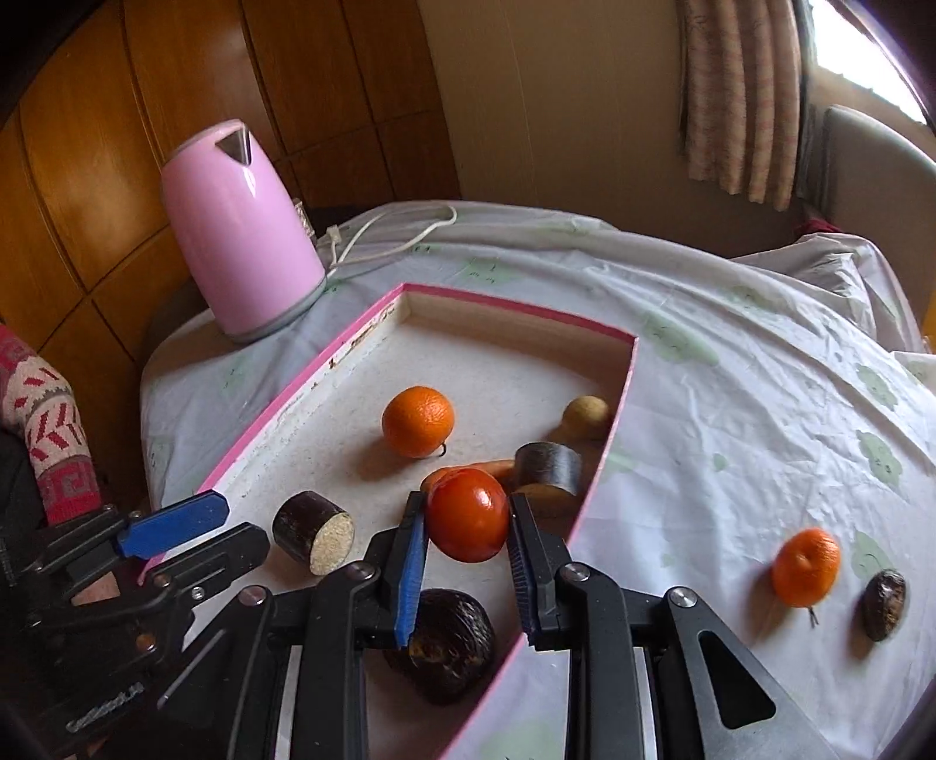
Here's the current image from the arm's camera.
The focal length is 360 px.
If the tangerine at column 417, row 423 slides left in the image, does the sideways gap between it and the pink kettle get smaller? yes
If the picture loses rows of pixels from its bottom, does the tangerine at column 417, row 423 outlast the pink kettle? no
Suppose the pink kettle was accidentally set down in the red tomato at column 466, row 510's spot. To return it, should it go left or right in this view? left
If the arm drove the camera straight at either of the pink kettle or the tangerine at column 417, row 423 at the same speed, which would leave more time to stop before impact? the pink kettle
